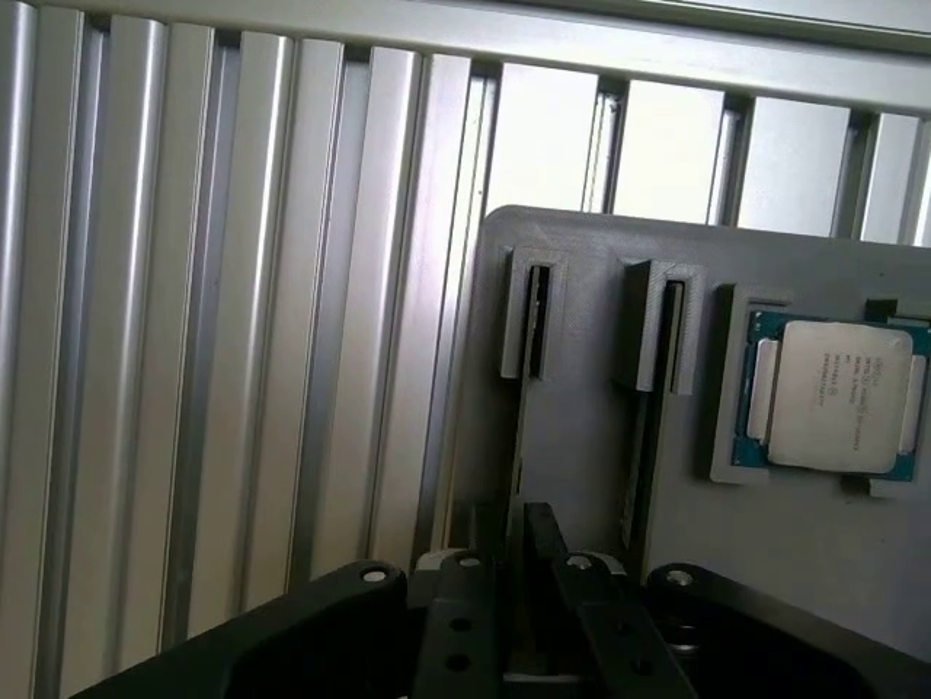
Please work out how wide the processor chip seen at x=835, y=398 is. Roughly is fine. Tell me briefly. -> That'd be about 39 millimeters.
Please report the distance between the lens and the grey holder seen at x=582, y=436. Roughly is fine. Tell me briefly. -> Around 176 millimeters.
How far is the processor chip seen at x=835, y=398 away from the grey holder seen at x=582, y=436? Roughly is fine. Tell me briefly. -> My estimate is 72 millimeters.
